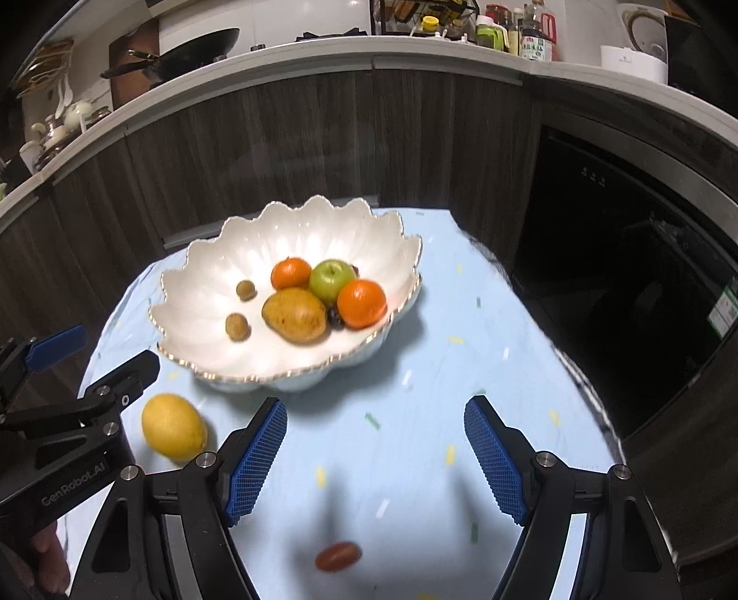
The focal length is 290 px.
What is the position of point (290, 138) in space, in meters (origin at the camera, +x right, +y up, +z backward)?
(-0.170, 0.352, -0.548)

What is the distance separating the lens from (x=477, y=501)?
0.157m

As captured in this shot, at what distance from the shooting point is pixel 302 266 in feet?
0.990

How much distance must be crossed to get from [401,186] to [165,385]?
623 millimetres

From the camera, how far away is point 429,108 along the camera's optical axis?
1.759 ft

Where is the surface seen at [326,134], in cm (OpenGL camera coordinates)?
(-9.2, 35.8, -55.6)

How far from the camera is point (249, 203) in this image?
2.068 feet

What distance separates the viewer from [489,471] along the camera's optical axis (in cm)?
7.9

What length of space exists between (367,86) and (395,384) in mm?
579

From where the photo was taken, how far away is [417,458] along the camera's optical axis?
0.188 metres

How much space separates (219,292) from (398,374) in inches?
9.36

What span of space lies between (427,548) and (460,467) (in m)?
0.065

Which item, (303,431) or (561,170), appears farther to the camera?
(561,170)

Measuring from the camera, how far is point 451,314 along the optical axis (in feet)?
0.958

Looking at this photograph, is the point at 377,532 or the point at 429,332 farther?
the point at 429,332

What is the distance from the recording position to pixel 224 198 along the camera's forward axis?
609mm

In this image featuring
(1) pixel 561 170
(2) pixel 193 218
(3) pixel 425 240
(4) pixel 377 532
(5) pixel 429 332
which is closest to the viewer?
(4) pixel 377 532

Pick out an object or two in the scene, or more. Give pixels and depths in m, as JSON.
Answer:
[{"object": "small red fruit", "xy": [338, 556], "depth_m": 0.126}, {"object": "table cloth", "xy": [465, 374], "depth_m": 0.238}, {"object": "yellow lemon", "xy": [173, 427], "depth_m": 0.166}, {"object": "white scalloped bowl", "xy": [205, 265], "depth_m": 0.326}]
